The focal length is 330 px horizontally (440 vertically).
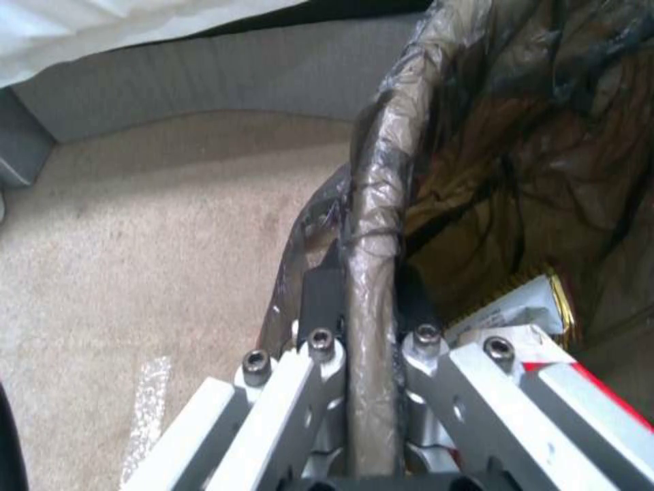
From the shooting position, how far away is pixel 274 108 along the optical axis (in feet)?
2.377

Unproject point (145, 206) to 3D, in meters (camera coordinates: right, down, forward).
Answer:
(-0.363, -0.063, 0.663)

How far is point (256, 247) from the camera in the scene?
607mm

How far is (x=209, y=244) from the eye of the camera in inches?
24.22

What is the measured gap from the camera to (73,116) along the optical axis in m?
0.716

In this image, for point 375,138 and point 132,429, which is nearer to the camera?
point 375,138

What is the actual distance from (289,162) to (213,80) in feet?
0.693

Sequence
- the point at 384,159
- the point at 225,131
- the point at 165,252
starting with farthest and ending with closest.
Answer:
the point at 225,131 > the point at 165,252 > the point at 384,159

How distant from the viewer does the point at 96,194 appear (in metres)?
0.690

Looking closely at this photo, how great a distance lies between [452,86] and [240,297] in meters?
0.487

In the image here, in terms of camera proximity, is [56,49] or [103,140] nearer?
[56,49]

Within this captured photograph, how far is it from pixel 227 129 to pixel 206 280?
0.283 meters

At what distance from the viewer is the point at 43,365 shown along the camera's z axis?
0.543m

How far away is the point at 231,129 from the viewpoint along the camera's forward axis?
0.735 m

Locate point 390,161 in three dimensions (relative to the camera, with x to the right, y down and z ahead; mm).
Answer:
(22, -23, 115)

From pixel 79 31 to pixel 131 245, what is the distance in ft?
0.907

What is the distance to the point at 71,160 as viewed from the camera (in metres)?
0.734

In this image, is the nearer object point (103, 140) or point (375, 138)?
point (375, 138)

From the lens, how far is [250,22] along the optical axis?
58.5 cm

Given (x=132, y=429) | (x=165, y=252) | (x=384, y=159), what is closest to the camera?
(x=384, y=159)

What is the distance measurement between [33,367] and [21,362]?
2.5 cm

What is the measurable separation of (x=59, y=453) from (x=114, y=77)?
1.714 feet

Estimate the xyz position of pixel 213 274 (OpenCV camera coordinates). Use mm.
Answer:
(-200, 34, 591)
